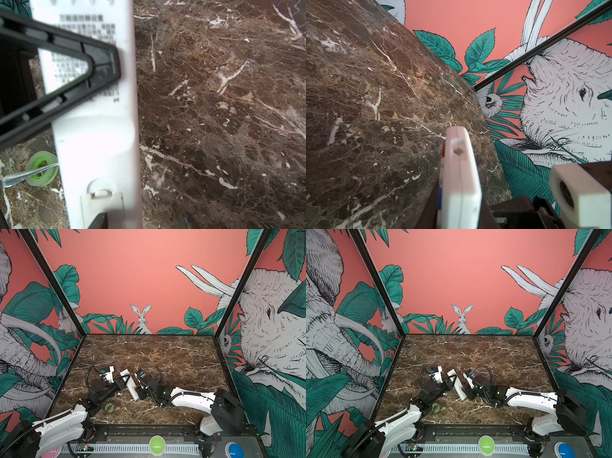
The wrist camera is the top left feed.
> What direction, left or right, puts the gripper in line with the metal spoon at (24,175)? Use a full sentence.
To bring the tool in line with the metal spoon at (24,175), nudge it left.
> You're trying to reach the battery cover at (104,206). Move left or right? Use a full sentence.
Relative to the end effector, the battery cover at (104,206) falls on the left.
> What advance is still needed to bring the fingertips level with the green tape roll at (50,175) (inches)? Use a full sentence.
Along the gripper's pointing direction, the green tape roll at (50,175) lies ahead of the fingertips by 5.1 in.
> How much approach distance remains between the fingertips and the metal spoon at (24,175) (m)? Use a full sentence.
The metal spoon at (24,175) lies ahead of the gripper tips, along the gripper axis, by 0.124 m.
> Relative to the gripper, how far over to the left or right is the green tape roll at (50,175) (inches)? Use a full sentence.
Laterally, the green tape roll at (50,175) lies away from the gripper tips by 5.5 in left.
